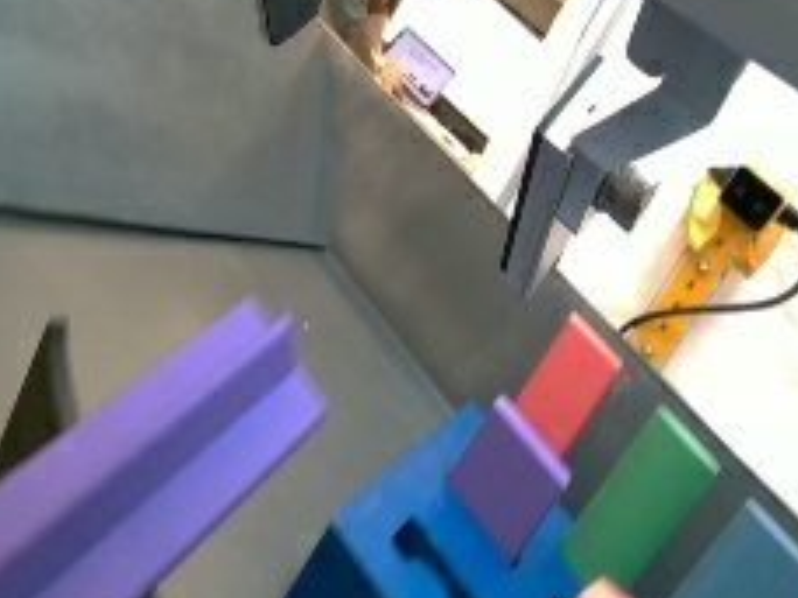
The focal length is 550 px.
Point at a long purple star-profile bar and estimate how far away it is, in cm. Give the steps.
Pixel: (50, 557)
Edges: (61, 433), (170, 565)
Size in pixels = sqrt((170 - 61)**2 + (565 - 433)**2) = 171 px
Physical size ~ 4.4 cm
Depth = focal length * physical size / size in pixels = 550 * 4.4 / 171 = 14.2 cm
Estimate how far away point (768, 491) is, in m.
0.455
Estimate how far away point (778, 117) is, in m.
0.557
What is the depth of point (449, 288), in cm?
57.4
